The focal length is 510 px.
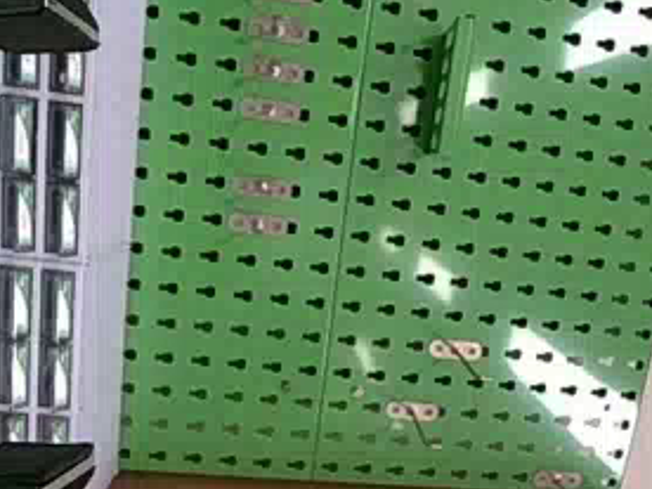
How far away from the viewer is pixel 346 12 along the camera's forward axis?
2.363ft

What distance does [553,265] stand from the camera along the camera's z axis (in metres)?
0.80

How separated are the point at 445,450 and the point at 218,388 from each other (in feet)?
1.27

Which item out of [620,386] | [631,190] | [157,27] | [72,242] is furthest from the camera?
[620,386]

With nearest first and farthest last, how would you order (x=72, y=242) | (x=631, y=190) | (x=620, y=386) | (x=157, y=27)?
(x=72, y=242)
(x=157, y=27)
(x=631, y=190)
(x=620, y=386)

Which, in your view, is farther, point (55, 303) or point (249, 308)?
point (249, 308)

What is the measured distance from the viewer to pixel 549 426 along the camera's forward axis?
847 mm

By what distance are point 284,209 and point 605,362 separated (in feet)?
1.95

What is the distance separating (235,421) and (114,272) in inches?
12.02

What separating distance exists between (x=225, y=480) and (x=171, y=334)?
26.7 centimetres

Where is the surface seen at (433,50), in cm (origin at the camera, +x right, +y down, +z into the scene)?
(15.6, -28.0, 73.0)

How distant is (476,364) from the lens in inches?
32.32

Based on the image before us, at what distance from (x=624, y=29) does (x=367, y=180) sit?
1.477ft

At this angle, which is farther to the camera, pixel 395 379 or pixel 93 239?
pixel 395 379

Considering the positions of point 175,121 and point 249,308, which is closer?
point 175,121

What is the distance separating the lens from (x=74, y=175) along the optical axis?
558mm

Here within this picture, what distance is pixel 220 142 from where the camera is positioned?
756mm

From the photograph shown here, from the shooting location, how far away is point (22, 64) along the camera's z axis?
540 mm

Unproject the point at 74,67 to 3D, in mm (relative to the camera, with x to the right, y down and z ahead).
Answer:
(-261, -184, 540)

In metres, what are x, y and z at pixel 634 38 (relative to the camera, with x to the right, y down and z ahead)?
(0.466, -0.311, 0.745)

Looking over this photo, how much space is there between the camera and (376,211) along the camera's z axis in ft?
2.52

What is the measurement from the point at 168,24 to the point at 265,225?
30.7 cm

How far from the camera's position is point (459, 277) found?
806 millimetres
